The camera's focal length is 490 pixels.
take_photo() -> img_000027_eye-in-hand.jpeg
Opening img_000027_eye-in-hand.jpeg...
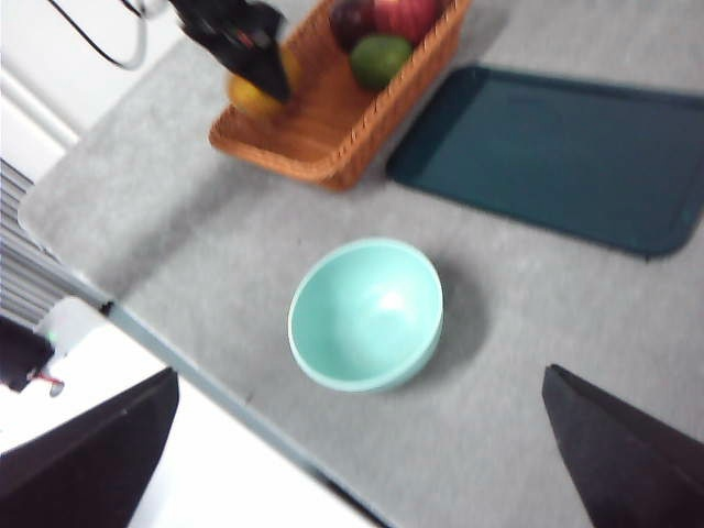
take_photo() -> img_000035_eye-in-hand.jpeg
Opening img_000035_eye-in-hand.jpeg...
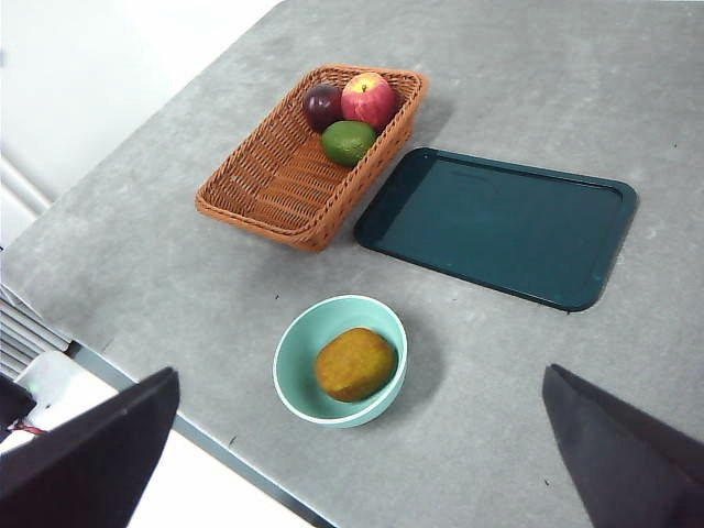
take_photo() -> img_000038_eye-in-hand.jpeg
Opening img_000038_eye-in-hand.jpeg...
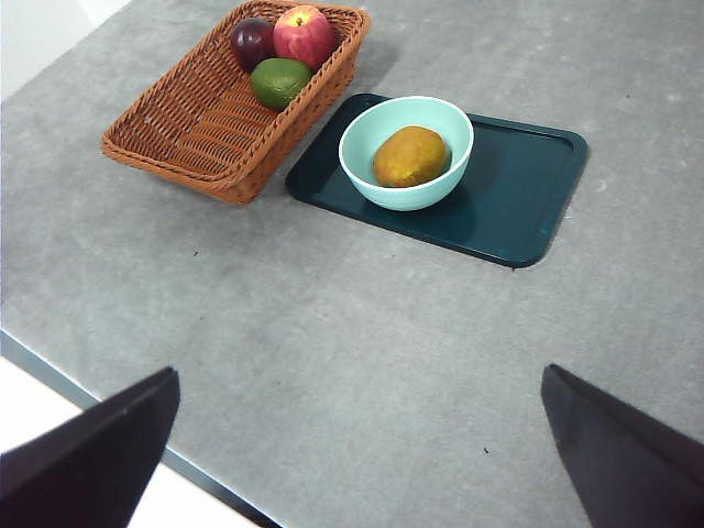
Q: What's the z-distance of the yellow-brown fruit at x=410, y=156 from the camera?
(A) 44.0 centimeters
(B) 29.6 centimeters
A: (A) 44.0 centimeters
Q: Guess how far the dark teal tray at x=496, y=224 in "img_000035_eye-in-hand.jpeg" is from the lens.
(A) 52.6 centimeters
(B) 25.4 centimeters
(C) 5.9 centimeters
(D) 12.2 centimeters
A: (A) 52.6 centimeters
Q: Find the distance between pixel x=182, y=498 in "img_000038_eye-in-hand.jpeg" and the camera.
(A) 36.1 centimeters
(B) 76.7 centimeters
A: (A) 36.1 centimeters
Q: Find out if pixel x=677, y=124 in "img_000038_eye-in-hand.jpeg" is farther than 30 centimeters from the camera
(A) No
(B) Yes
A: (B) Yes
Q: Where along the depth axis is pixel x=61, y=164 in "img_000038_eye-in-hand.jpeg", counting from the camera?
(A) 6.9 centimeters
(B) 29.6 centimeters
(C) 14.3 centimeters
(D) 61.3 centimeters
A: (D) 61.3 centimeters
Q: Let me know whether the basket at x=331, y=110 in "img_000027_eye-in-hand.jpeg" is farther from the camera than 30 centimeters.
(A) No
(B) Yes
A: (B) Yes
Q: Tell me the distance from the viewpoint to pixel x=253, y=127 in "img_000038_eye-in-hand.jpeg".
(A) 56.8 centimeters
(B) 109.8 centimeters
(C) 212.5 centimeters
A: (A) 56.8 centimeters
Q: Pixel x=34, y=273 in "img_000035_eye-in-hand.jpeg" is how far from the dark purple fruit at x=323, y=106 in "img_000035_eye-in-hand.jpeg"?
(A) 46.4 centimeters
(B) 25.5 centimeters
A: (A) 46.4 centimeters
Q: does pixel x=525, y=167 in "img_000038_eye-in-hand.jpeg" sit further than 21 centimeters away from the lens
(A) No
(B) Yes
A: (B) Yes
